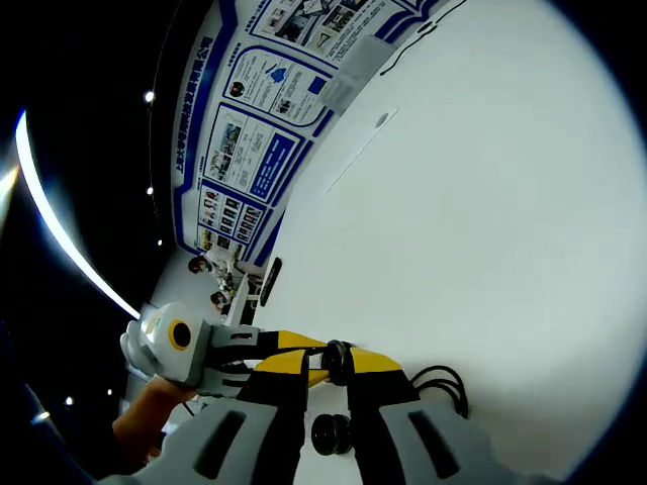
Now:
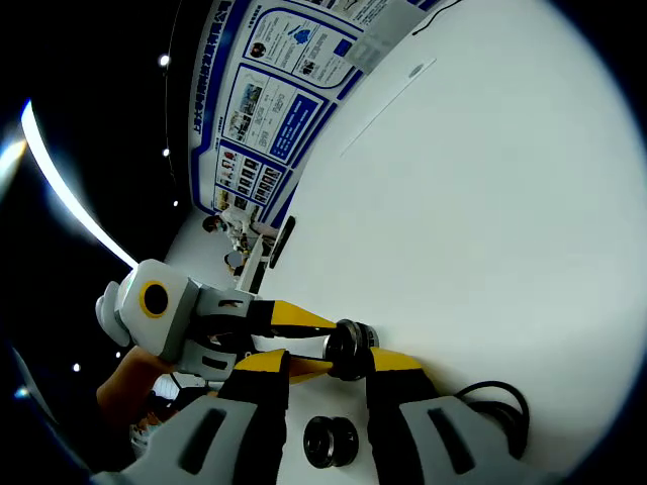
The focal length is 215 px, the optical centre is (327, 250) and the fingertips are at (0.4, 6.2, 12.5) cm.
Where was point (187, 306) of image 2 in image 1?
[204, 340]
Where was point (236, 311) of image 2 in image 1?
[247, 341]
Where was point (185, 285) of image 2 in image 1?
[201, 323]
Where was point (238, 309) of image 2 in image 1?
[248, 340]
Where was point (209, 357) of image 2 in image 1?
[228, 379]
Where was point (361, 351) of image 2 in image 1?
[346, 362]
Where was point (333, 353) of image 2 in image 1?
[326, 364]
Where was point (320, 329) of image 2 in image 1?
[316, 349]
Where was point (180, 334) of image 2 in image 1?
[200, 363]
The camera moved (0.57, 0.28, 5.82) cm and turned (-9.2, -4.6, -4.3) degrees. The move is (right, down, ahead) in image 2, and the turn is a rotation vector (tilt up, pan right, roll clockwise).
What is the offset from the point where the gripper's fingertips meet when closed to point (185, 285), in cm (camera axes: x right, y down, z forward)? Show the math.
In image 1: (201, 323)
Lens distortion: too large to triangulate
Estimated depth ≈ 13.7 cm
Right of the camera ≈ -10.9 cm
Down from the camera ≈ 2.7 cm
From the fingertips = (right, down, depth) - fingertips = (-10.9, 2.7, 13.7) - (0.4, 6.2, 12.5) = (-11.3, -3.5, 1.2) cm
Between the fingers? no
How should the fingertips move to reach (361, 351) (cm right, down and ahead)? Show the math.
In image 1: (346, 362)
Lens distortion: too large to triangulate
Estimated depth ≈ 12.0 cm
Right of the camera ≈ 2.1 cm
Down from the camera ≈ 6.2 cm
From the fingertips = (right, down, depth) - fingertips = (2.1, 6.2, 12.0) - (0.4, 6.2, 12.5) = (1.7, 0.0, -0.5) cm
Between the fingers? yes
